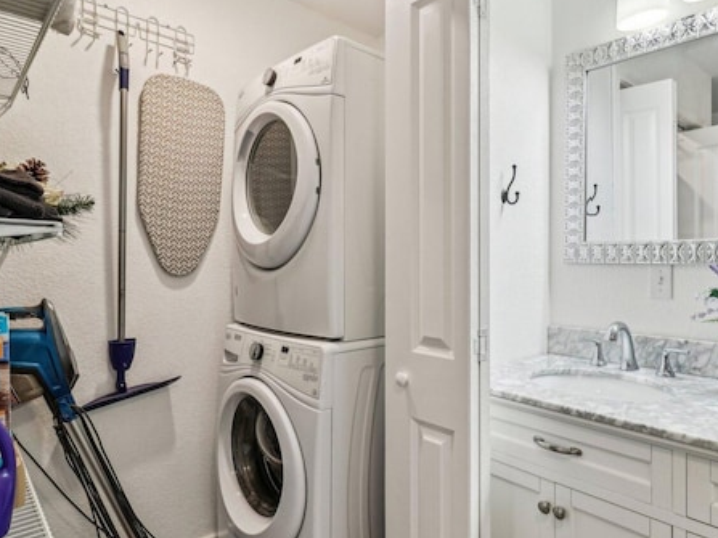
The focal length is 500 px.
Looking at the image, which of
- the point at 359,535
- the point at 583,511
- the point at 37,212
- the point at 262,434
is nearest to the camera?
the point at 37,212

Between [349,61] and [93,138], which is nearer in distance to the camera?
[349,61]

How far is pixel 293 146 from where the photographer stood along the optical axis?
1.67 metres

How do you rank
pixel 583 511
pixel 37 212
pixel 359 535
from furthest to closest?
pixel 359 535 → pixel 583 511 → pixel 37 212

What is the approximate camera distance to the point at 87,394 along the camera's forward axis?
186cm

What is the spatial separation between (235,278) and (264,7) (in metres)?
1.23

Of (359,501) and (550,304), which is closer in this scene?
(359,501)

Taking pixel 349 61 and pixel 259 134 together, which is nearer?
pixel 349 61

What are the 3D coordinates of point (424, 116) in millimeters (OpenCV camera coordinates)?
(176, -400, 1304)

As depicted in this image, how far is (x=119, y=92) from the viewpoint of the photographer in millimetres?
1901

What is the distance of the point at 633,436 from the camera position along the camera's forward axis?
121cm

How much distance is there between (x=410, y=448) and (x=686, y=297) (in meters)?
1.17

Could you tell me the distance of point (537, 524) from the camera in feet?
4.67

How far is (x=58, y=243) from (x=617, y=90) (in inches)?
84.0

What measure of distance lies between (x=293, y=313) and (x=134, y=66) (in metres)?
1.12

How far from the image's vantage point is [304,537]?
4.91ft

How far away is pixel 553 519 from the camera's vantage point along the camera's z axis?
1.38 m

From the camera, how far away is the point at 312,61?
5.22 feet

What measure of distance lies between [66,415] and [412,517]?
1060mm

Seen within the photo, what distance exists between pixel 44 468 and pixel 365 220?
135cm

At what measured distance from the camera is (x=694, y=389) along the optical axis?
148 cm

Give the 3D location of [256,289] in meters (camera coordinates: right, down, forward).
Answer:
(-0.36, 0.07, 1.83)

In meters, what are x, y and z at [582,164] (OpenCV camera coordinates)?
(0.93, -0.43, 2.00)
